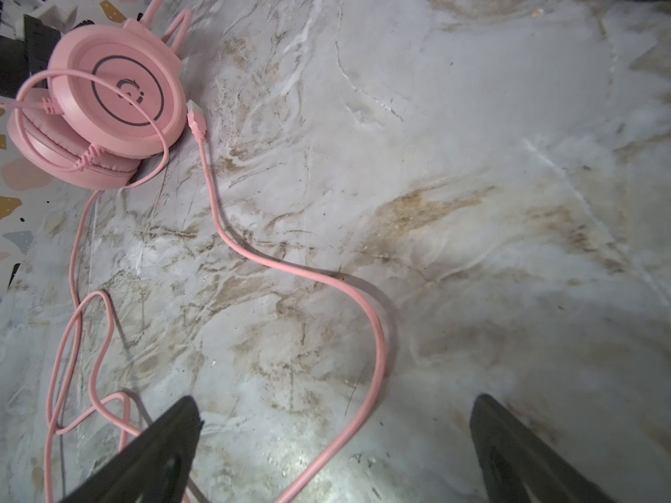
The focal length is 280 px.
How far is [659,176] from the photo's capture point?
0.099 meters

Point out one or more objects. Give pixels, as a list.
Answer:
- pink cord [219, 228]

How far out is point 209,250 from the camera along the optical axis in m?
0.216

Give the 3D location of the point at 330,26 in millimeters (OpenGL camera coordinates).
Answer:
(-4, 166, -221)

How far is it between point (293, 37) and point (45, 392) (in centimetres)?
40.1

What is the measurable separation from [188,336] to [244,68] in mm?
233

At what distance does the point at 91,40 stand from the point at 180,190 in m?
0.140

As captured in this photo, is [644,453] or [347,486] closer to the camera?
[644,453]

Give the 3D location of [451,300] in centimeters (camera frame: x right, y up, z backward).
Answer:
(5.0, -2.0, -12.2)

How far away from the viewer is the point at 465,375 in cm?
11.2

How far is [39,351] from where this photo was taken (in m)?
0.324

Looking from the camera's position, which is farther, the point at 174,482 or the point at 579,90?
the point at 579,90

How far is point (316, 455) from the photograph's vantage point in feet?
0.433

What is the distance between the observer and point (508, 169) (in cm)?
12.5

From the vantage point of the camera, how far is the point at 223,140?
25.3 centimetres

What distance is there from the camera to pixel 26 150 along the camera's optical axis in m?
0.255

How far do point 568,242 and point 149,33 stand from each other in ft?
1.260

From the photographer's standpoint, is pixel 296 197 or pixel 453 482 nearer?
pixel 453 482
